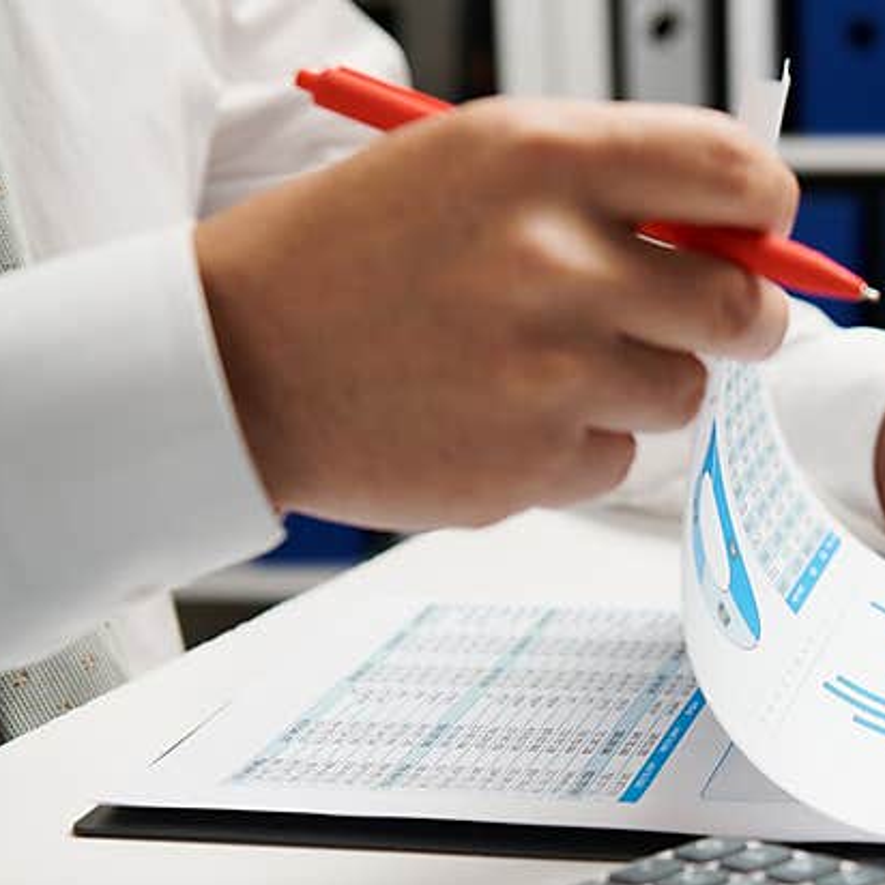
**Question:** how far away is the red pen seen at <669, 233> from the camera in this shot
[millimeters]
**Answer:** 619 millimeters.

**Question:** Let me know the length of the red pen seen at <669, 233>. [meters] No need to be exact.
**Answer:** 0.14 meters.

